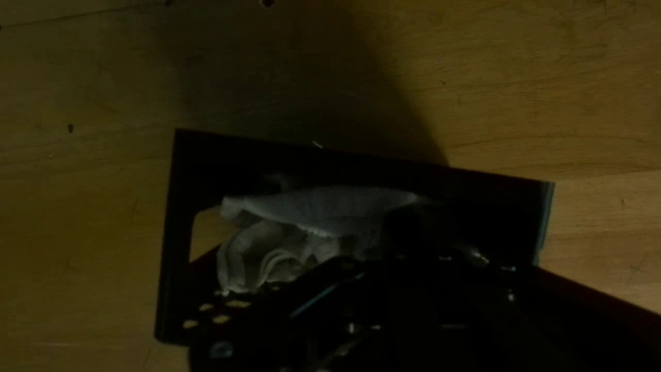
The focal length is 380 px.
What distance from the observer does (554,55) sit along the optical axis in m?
0.25

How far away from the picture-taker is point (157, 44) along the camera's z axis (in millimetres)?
266

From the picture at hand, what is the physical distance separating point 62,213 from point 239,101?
156 millimetres

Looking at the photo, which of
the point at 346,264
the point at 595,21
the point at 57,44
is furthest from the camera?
the point at 57,44

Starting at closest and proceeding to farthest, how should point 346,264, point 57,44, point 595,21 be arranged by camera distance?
point 346,264 < point 595,21 < point 57,44

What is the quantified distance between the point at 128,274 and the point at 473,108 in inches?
10.77

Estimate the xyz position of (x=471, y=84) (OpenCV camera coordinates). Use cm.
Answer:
(9.4, -7.0, 25.6)

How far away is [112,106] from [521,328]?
287 mm

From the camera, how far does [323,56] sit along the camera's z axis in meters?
0.26

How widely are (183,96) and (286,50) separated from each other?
80mm

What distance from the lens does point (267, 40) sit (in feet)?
0.86

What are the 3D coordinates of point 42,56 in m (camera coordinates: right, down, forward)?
(-0.207, -0.094, 0.271)

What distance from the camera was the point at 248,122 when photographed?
0.875ft

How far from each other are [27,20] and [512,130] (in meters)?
0.35

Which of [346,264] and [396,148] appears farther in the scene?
[396,148]

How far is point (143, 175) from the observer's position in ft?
0.90

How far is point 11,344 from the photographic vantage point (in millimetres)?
289

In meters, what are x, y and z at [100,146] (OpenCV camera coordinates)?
(-0.167, -0.030, 0.274)

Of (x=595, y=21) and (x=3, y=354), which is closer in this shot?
(x=595, y=21)

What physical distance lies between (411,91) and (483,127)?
5.5 centimetres

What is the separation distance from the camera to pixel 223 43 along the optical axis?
0.865ft

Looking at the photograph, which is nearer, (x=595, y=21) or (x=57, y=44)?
(x=595, y=21)

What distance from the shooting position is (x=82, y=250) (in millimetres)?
280
